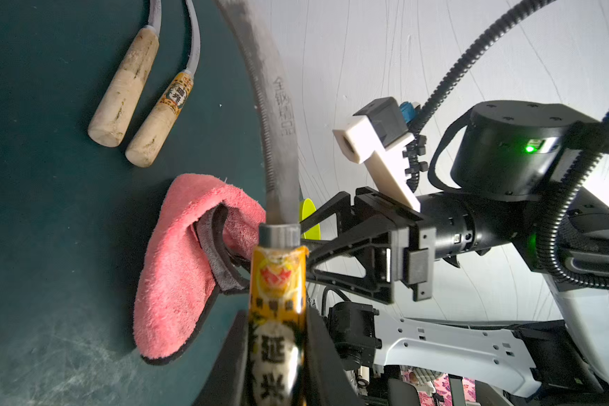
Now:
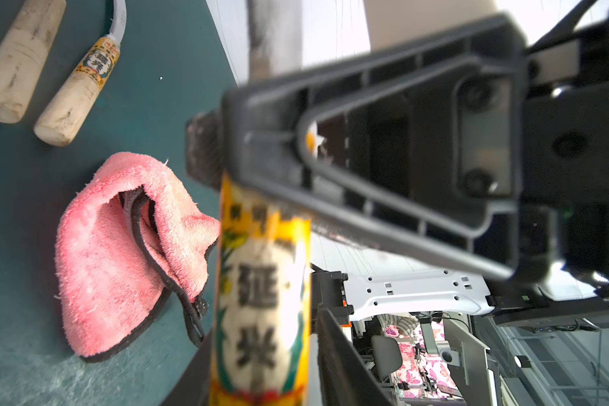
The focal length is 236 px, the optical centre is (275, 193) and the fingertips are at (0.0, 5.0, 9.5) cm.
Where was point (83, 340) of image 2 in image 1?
[151, 343]
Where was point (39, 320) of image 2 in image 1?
[110, 319]
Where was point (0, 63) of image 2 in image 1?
[111, 98]
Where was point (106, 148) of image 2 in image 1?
[174, 168]
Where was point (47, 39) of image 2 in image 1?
[144, 77]
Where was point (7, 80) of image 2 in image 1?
[115, 113]
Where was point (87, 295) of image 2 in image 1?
[163, 303]
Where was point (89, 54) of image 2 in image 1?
[170, 88]
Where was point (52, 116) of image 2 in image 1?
[141, 142]
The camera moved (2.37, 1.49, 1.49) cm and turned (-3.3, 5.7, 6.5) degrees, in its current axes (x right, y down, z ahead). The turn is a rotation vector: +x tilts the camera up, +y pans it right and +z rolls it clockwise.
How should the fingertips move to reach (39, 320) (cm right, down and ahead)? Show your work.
Same point in image 1: (110, 319)
Lens distortion: small
With the camera's turn undone = (110, 319) rotated by (3.3, -5.7, -6.5) degrees = (94, 330)
Disparity in x = 94 - 39 = 55 px
Pixels from centre = 94 - 275 = -181 px
Depth = (focal length * move right - pixels from centre * move ahead) / disparity = (236 * 2.37 - (-181) * 1.49) / 55 = (559.32 - (-269.69)) / 55 = 829.01 / 55 = 15.1 cm
Right of the camera ~ -15.2 cm
Down from the camera ~ 7.6 cm
Offset = (right, down, depth) - fingertips = (-15.2, 7.6, 15.1) - (0.0, 5.0, 9.5) = (-15.2, 2.6, 5.6) cm
Between the fingers? no
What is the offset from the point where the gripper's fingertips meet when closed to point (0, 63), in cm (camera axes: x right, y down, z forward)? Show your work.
Same point in image 1: (111, 98)
Lens distortion: small
With the camera's turn undone = (111, 98) rotated by (3.3, -5.7, -6.5) degrees = (57, 96)
Disparity in x = 57 - 0 = 57 px
Pixels from centre = 57 - 275 = -218 px
Depth = (focal length * move right - pixels from centre * move ahead) / disparity = (236 * 2.37 - (-218) * 1.49) / 57 = (559.32 - (-324.82)) / 57 = 884.14 / 57 = 15.5 cm
Right of the camera ~ -18.2 cm
Down from the camera ~ -8.0 cm
Offset = (right, down, depth) - fingertips = (-18.2, -8.0, 15.5) - (0.0, 5.0, 9.5) = (-18.2, -13.0, 6.0) cm
Between the fingers? no
